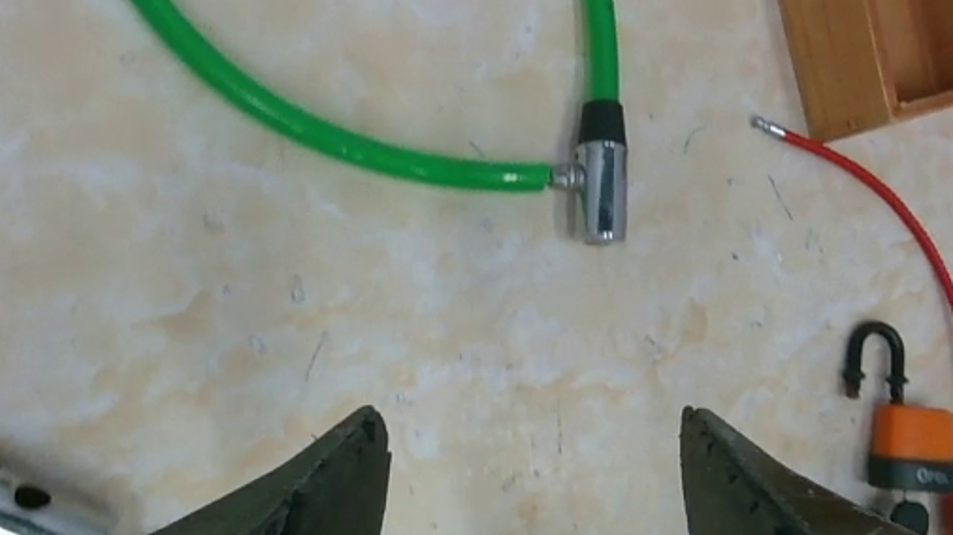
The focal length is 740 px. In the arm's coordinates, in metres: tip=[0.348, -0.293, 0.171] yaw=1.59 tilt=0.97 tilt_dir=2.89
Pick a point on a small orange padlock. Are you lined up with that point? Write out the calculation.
Small orange padlock: pixel (912, 454)
Where the gripper would land if it went straight down: (401, 399)
Error right in the picture: about 0.249 m
Error up in the picture: about -0.031 m
Picture right, in the arm's axes = (cos(yaw), sin(yaw)) = (cos(1.59), sin(1.59)) = (-0.019, 1.000)
Picture up, in the arm's axes = (-sin(yaw), cos(yaw)) = (-1.000, -0.019)
Move = error right * picture right + error up * picture up = 0.249 * (-0.019, 1.000) + (-0.031) * (-1.000, -0.019) = (0.026, 0.250) m
Goal = tip + move = (0.348, -0.293) + (0.026, 0.250) = (0.374, -0.043) m
Distance to move = sqrt(0.026^2 + 0.250^2) = 0.251 m
Lined up (within 0.02 m)? 0.251 >= 0.02, so no
